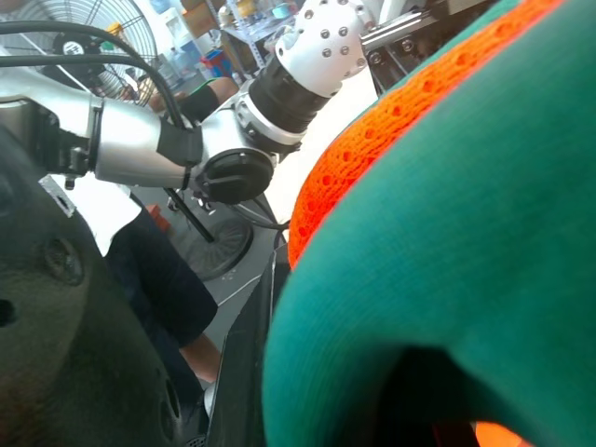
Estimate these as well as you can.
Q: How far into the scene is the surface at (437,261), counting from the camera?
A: 50 millimetres.
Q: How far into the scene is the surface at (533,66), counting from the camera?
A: 44 millimetres.
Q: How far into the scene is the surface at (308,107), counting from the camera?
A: 276 millimetres.
